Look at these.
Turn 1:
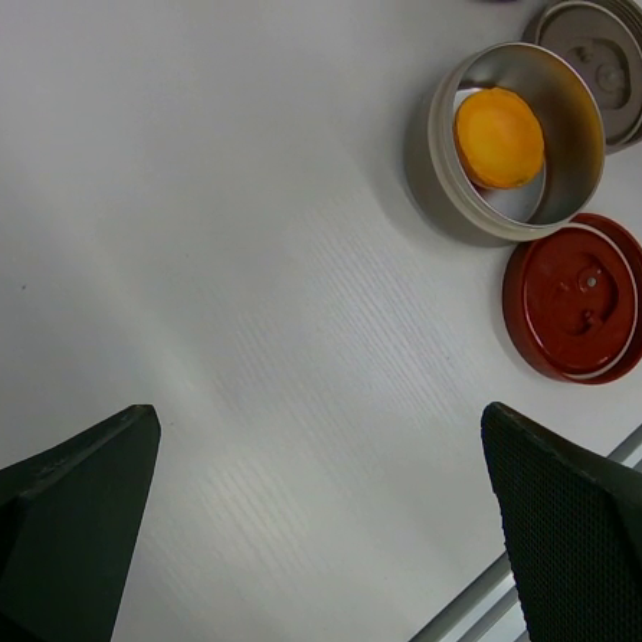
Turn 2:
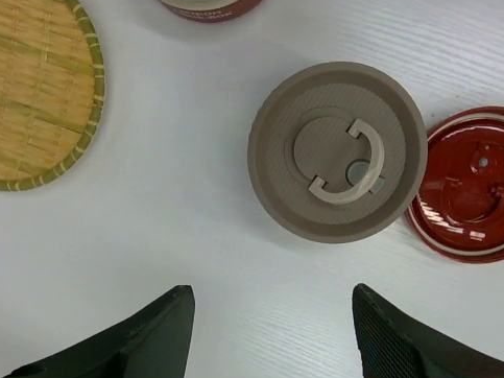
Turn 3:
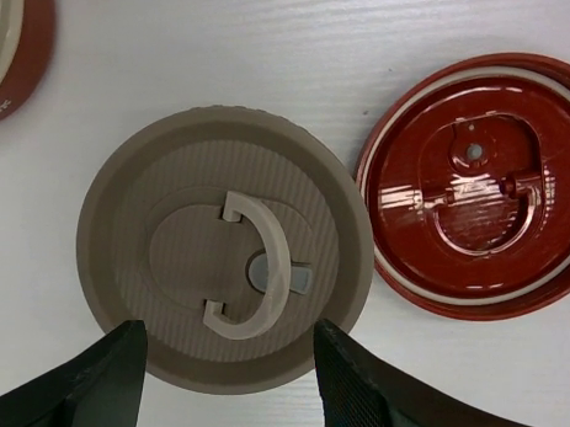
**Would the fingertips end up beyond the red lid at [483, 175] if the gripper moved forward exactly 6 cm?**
no

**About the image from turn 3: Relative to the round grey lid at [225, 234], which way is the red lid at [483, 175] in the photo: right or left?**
right

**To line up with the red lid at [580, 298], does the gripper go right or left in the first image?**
right

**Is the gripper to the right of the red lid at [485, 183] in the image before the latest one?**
no

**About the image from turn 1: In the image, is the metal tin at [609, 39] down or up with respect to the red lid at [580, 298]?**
up

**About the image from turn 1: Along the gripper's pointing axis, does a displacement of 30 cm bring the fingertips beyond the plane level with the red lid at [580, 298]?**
yes

